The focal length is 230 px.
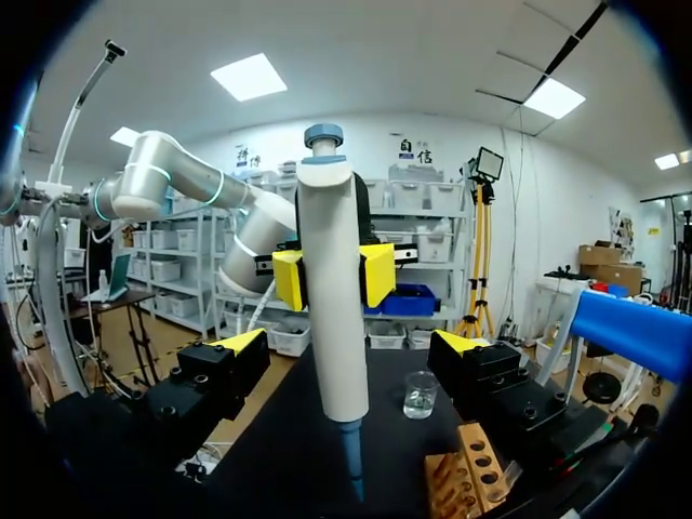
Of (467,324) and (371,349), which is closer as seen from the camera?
(371,349)

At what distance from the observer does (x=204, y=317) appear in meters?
2.063

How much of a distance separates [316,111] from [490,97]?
1969 millimetres

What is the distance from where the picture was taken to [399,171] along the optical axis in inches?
88.99

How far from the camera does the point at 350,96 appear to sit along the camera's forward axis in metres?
1.997

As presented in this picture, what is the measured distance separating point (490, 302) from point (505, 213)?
1.005 metres

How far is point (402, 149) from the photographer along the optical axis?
7.391ft

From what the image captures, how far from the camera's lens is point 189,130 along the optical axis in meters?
2.261

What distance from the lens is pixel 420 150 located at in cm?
222.8

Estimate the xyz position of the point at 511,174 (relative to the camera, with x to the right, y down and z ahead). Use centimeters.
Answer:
(190.0, -92.4, 208.6)

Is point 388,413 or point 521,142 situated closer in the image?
point 388,413

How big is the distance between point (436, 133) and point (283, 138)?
1787 millimetres

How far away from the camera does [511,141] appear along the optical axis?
2.069 m

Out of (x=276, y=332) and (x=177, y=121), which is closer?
(x=276, y=332)

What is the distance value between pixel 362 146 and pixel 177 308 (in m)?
2.922

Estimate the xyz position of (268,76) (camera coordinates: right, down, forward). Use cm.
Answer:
(-75.5, -162.2, 152.7)

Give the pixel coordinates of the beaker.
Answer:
(421,395)

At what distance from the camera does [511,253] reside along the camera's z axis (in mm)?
2097
